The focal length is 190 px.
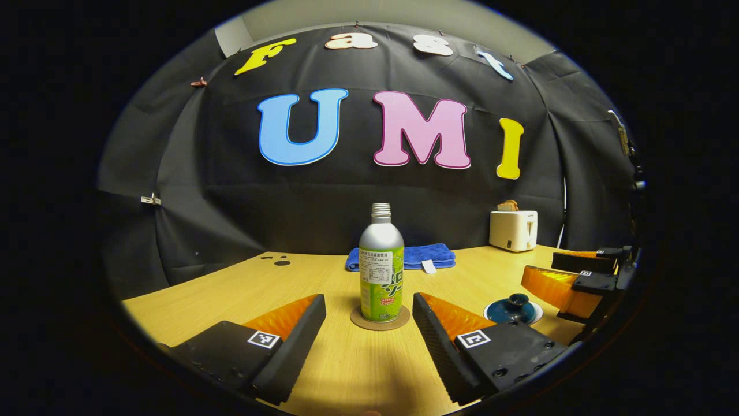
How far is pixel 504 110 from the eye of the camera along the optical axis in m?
0.520

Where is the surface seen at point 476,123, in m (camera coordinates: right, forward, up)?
(0.405, 0.534, 0.376)

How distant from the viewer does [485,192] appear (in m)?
0.609

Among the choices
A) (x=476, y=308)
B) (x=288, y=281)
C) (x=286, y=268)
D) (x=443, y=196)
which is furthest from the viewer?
(x=443, y=196)

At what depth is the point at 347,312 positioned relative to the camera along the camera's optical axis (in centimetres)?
26.5

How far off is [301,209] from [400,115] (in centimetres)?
48.1

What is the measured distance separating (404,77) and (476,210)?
62.7 centimetres

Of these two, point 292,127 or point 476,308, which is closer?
point 476,308

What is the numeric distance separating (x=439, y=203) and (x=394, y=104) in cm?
41.3

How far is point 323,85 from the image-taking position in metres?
0.491

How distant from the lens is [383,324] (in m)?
0.219

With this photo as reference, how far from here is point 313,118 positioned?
1.672 ft

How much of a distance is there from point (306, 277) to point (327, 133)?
0.479m

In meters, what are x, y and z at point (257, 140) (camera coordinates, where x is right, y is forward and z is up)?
(-0.379, 0.508, 0.275)

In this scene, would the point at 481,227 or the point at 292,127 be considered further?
the point at 481,227

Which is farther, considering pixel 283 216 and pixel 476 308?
pixel 283 216

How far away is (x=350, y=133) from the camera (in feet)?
1.740

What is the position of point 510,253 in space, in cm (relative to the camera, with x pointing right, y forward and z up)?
(51.5, 51.0, -17.6)

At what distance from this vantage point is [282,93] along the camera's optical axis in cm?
48.4

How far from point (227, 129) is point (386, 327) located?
0.829m

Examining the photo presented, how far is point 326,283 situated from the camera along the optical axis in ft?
1.275

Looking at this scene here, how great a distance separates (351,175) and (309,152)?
15.8 cm

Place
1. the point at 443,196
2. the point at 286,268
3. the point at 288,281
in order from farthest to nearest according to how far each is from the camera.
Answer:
1. the point at 443,196
2. the point at 286,268
3. the point at 288,281
